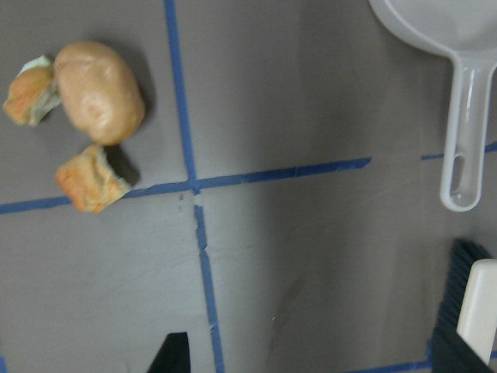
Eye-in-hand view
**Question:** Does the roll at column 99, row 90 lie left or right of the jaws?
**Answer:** Left, I think.

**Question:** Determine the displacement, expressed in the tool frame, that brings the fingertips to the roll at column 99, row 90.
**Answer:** It's 0.167 m left, 0.128 m up and 0.196 m forward in the gripper's frame.

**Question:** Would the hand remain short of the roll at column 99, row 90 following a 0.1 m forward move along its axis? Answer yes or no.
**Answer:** Yes

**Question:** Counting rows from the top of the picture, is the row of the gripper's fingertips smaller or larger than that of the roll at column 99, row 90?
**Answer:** The row number is larger for the gripper's fingertips.

